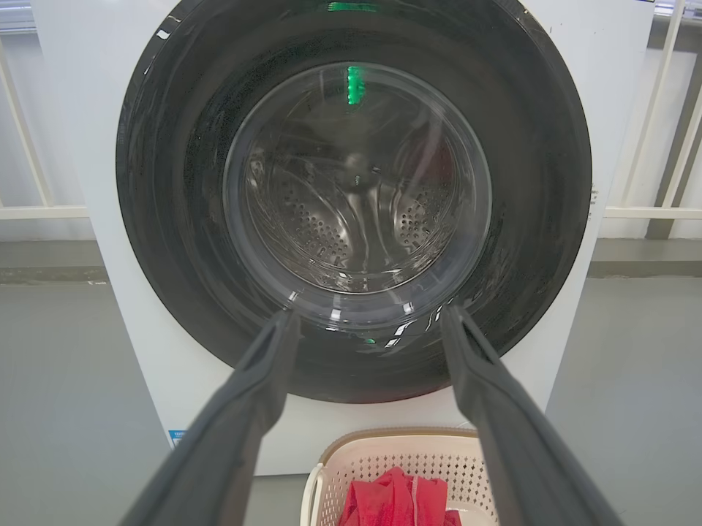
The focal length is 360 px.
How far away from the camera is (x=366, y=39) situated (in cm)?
30.2

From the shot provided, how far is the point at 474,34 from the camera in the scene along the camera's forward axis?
0.937 ft

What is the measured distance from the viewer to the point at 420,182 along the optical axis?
403 mm

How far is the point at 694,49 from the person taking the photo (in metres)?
0.982

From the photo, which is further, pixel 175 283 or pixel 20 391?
pixel 20 391

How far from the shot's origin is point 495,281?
38.5 cm

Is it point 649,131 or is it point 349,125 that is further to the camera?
point 649,131

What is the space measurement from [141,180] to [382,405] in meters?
0.399

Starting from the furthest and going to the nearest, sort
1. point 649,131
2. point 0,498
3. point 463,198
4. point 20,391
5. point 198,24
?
point 649,131
point 20,391
point 0,498
point 463,198
point 198,24

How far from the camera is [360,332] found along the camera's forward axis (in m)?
0.441

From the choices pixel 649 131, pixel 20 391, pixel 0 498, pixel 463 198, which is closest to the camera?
pixel 463 198

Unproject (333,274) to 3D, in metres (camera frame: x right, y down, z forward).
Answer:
(-0.022, 0.015, 0.462)

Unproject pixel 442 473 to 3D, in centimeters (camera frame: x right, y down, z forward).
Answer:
(13.2, 30.6, 51.6)

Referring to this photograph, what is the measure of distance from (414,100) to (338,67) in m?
0.080

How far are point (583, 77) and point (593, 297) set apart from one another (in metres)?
0.965

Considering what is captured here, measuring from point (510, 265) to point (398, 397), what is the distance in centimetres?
21.0

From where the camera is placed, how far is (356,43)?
30.6 centimetres

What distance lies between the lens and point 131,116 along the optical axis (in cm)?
31.7

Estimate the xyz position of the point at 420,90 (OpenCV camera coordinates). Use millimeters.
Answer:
(67, -168, 339)

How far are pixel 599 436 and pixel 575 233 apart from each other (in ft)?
1.653

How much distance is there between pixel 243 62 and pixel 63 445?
0.735 metres

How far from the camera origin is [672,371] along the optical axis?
76.2 centimetres
